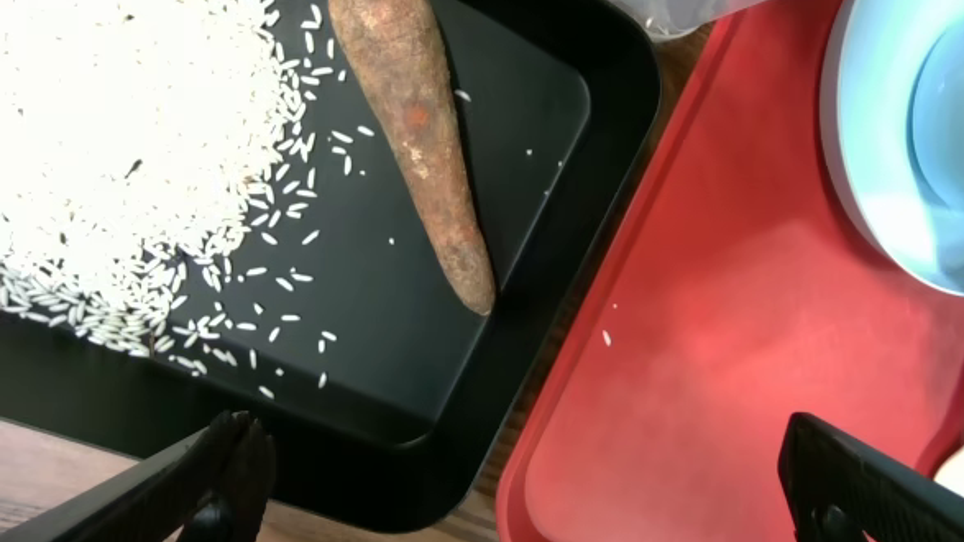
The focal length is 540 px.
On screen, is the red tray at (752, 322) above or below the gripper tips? In the photo, the red tray at (752, 322) is above the gripper tips.
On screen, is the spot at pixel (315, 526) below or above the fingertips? In the photo, the spot at pixel (315, 526) is below the fingertips.
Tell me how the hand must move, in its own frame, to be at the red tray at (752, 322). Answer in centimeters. It's 10.4 centimeters right, 6.3 centimeters down and 13.3 centimeters forward in the gripper's frame.
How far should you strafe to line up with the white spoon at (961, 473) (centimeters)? I'd say 22.6 centimeters right.
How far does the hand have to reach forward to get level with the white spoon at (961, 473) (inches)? The white spoon at (961, 473): 4.9 inches.
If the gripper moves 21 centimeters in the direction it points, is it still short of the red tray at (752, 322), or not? no
